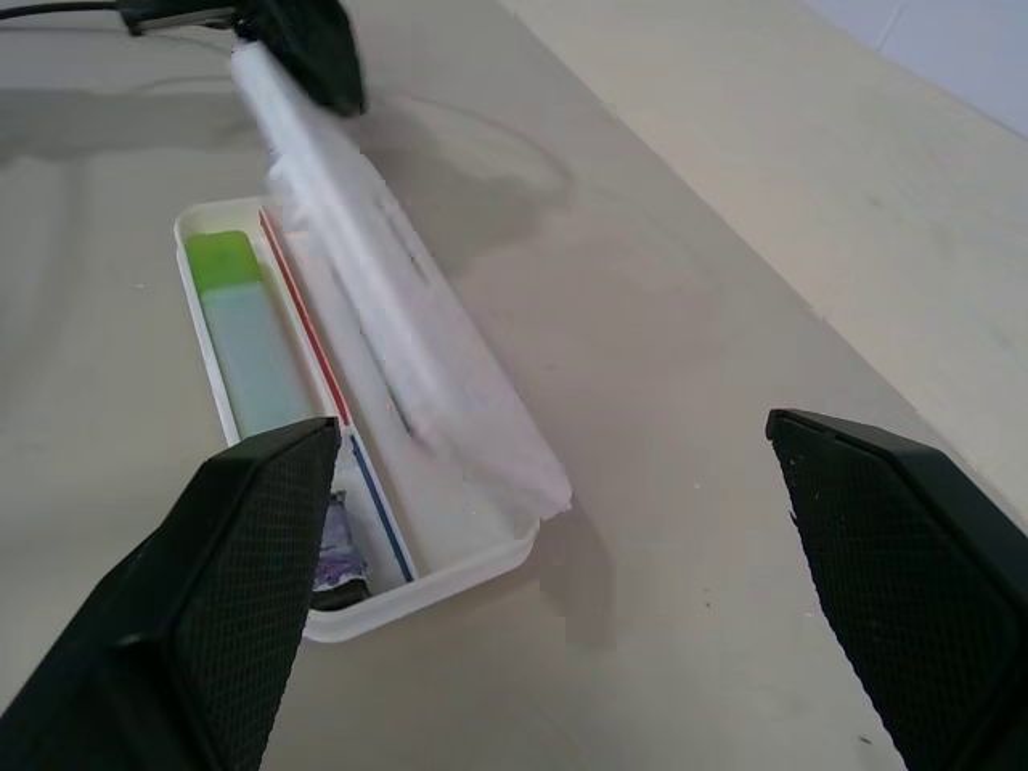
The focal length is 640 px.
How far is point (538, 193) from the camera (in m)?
0.355
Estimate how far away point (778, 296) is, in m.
0.327
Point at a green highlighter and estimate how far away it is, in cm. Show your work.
Position in the image: (259, 368)
Opposite edges: (212, 338), (278, 318)
Apparent size = √((278 - 212)² + (338 - 318)²) = 69 px
Actual size ≈ 2.7 cm
Depth = focal length · actual size / apparent size = 640 · 2.7 / 69 = 25.0 cm
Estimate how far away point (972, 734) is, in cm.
6.0
